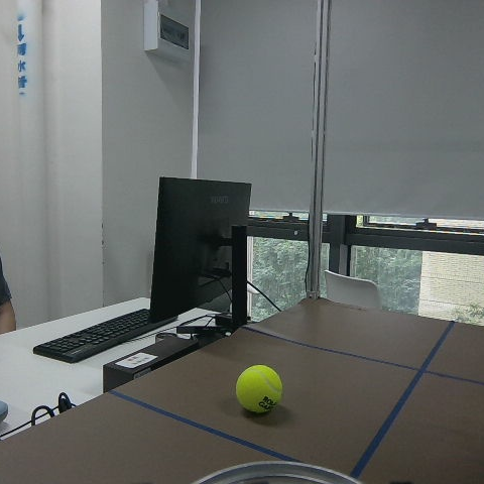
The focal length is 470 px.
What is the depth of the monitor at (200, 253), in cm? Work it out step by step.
Real size ~ 32.1 cm
Endpoints: (198, 307), (204, 180)
Size in pixels = sqrt((204 - 198)**2 + (307 - 180)**2) = 127 px
Depth = focal length * real size / size in pixels = 470 * 32.1 / 127 = 118.8 cm
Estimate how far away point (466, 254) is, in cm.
259.2
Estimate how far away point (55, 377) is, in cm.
104.1
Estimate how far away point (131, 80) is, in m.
2.456
